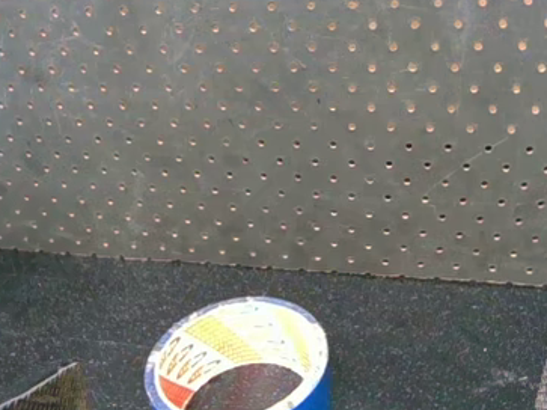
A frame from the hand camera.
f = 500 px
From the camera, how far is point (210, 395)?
29.0 cm
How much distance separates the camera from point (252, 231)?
38.6 cm
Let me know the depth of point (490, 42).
28.8 cm
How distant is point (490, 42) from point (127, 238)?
30.9 cm
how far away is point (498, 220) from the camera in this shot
33.1 cm
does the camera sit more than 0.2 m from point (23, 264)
yes
